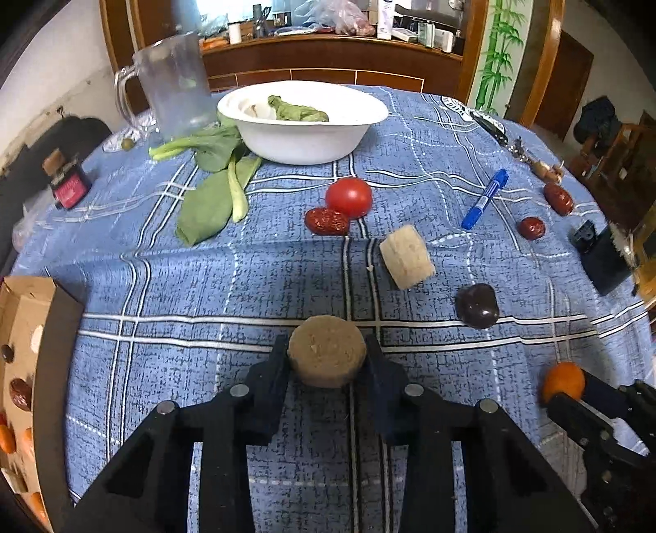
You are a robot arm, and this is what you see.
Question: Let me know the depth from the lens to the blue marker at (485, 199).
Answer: 19 cm

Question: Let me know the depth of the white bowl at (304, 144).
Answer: 17 cm

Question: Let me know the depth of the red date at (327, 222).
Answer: 16 cm

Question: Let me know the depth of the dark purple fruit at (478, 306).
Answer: 12 cm

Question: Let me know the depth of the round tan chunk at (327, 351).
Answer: 10 cm

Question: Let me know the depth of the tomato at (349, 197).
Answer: 16 cm

